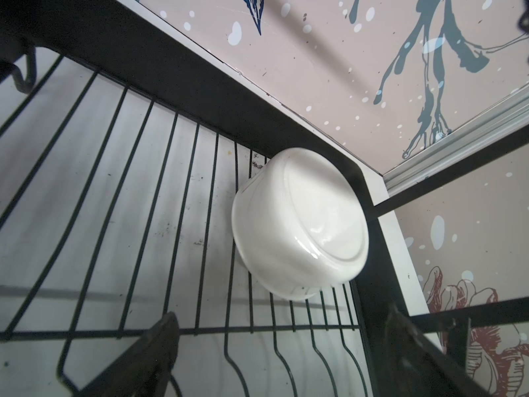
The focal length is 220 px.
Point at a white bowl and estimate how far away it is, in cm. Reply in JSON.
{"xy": [299, 224], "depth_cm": 13.9}
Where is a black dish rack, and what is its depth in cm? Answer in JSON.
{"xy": [94, 32], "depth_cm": 15.0}
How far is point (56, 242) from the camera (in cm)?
11.8
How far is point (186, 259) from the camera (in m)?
0.156
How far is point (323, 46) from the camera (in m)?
0.339
